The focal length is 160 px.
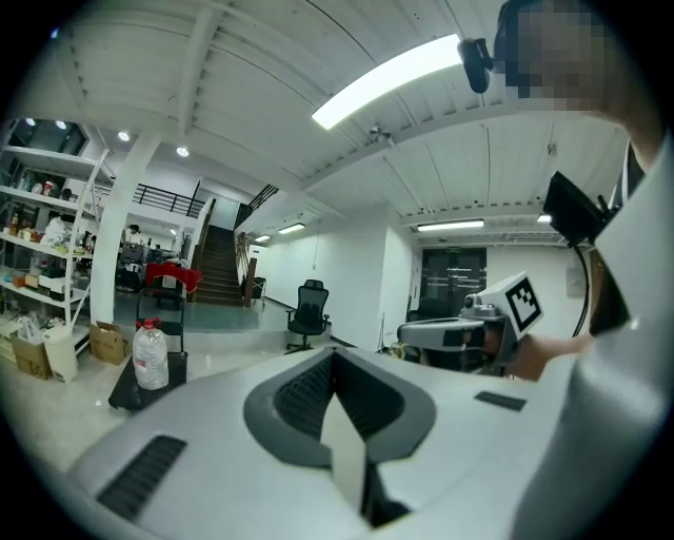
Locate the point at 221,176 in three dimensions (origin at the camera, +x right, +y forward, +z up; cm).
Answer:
(-505.8, 568.0, 420.8)

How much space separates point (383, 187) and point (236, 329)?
3.268m

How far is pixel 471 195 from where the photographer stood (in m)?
1.998

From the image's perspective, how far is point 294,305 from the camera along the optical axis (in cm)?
433.4

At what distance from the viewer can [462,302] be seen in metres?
3.615

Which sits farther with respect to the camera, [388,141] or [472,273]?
[472,273]

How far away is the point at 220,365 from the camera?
1498mm

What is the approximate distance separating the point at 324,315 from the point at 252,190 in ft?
23.977

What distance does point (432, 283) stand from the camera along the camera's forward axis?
4.302 m

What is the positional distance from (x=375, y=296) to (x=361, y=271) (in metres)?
0.554

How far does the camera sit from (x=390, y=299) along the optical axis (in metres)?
2.878

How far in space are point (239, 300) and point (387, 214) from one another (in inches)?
157.68

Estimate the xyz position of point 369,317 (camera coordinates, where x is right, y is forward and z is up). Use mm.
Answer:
(615, 2684, -844)

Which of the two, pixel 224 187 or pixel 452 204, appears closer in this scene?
pixel 452 204

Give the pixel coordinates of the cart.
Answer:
(126,392)

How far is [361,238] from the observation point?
3089 mm

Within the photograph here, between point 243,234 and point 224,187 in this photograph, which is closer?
point 243,234

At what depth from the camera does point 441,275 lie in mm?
4147
